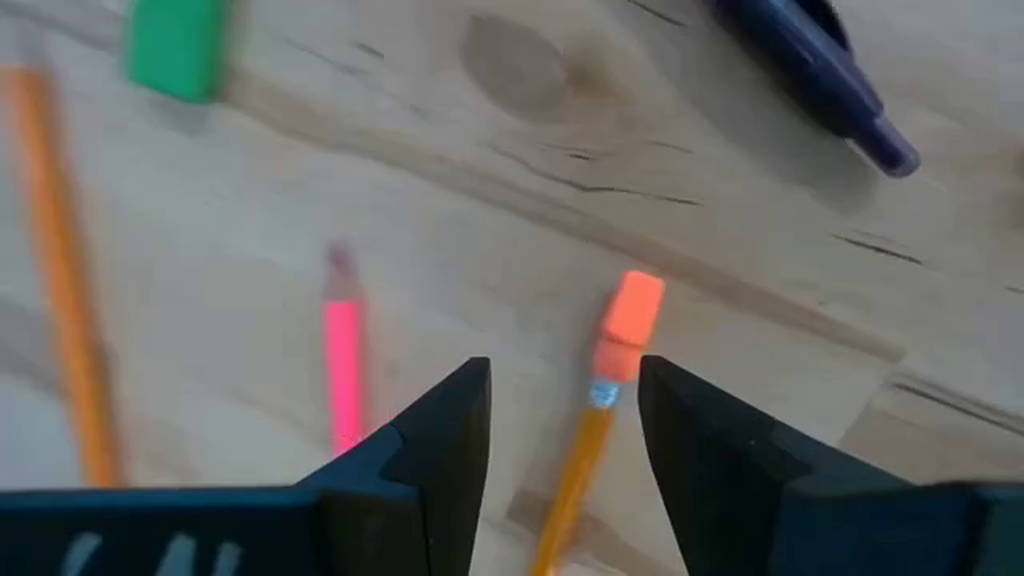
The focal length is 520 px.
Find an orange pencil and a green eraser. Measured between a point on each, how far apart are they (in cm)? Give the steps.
Orange pencil: pixel (607, 372), depth ≈ 12.4 cm
Green eraser: pixel (181, 40), depth ≈ 11.9 cm
Offset across the image ≈ 12.6 cm
Depth offset = 12.4 − 11.9 = 0.5 cm
Total distance = √(offset across the image² + depth offset²) = √(12.6² + 0.5²) = 12.6 cm
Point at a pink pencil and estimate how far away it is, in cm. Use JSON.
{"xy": [340, 356], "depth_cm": 13.9}
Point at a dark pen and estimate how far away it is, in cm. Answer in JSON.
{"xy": [816, 72], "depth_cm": 9.4}
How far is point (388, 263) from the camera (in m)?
0.131
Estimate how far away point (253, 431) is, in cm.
15.5
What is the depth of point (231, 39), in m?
0.123
